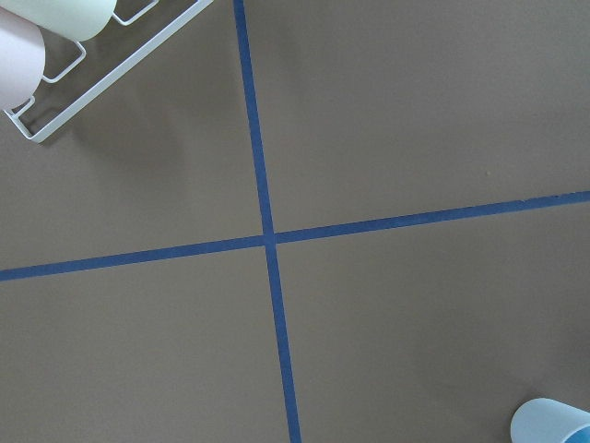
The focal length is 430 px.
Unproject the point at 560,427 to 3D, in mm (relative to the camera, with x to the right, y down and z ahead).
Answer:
(207, 159, 332)

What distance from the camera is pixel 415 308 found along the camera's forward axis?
39.0 cm

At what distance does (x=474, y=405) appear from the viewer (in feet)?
1.260

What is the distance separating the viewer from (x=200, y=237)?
39.8cm

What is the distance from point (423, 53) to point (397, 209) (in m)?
0.148

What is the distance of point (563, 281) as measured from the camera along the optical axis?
1.271ft

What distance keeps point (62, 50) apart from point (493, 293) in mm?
461

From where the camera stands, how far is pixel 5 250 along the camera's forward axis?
15.82 inches

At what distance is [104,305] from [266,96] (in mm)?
246

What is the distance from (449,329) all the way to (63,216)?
0.372 meters

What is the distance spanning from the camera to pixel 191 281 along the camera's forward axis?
15.59 inches

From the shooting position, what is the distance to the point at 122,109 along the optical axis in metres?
0.405

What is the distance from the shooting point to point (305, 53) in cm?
40.4

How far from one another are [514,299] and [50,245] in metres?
0.431

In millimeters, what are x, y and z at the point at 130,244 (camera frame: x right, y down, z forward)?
(-154, 19, 399)

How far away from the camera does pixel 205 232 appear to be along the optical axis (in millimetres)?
398

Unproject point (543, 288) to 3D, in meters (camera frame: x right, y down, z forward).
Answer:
(0.224, 0.058, 0.388)

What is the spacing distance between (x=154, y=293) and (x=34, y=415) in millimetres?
158
